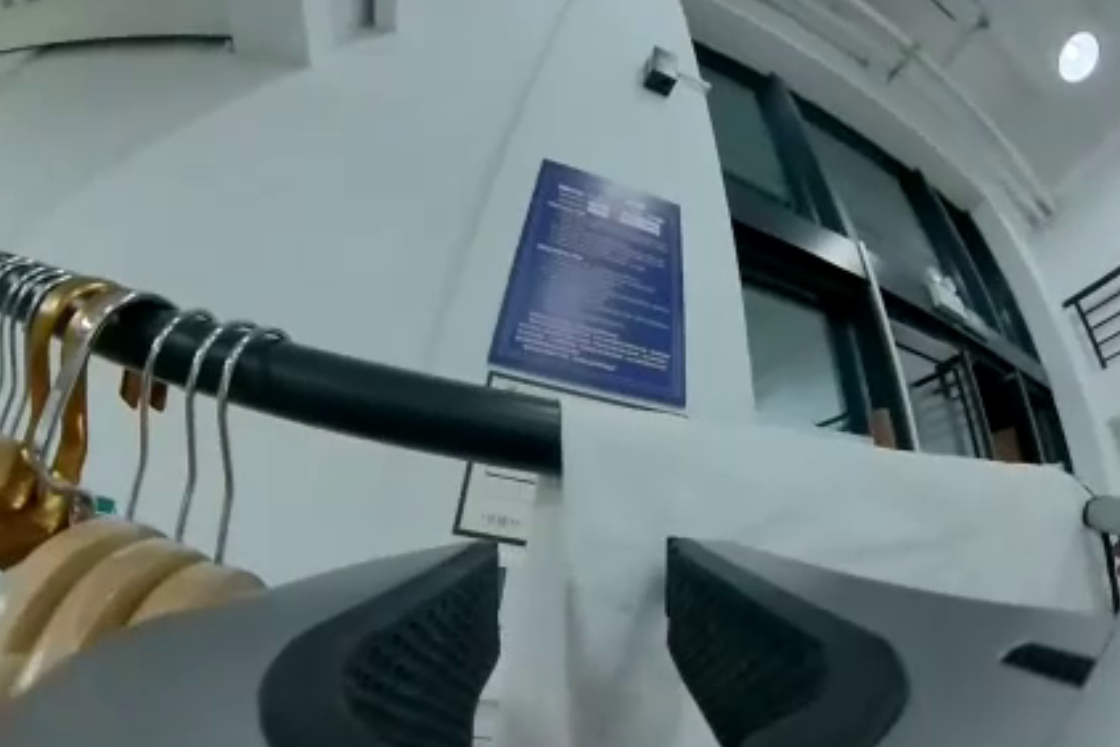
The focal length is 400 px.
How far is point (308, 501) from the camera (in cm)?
38.3
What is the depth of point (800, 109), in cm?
259.9
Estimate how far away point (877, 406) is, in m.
1.290
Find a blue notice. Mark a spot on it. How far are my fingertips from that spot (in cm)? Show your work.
Where the fingertips would meet: at (616, 531), depth ≈ 11.0 cm
Blue notice: at (594, 287), depth ≈ 63.4 cm
Forward = object depth − fingertip depth = 63.4 − 11.0 = 52.4 cm
Right of the fingertips ≈ 0.1 cm
Down from the fingertips ≈ -14.9 cm
Distance = √(forward² + right² + down²) = √(52.4² + 0.1² + (-14.9)²) = 54.5 cm
